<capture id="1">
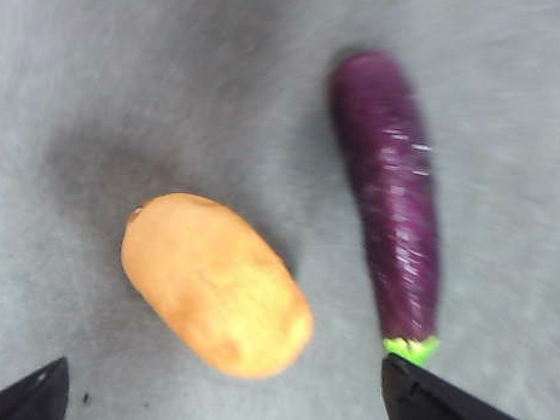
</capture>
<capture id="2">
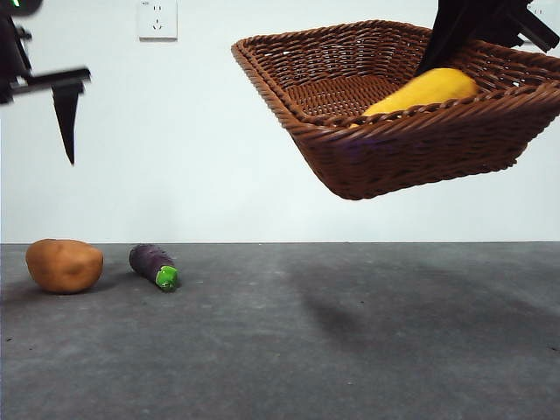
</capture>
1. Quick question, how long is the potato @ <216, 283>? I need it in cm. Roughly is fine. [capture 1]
10 cm
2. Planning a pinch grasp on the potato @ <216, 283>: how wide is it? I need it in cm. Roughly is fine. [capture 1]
5 cm
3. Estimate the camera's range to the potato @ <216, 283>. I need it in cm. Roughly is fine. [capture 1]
22 cm
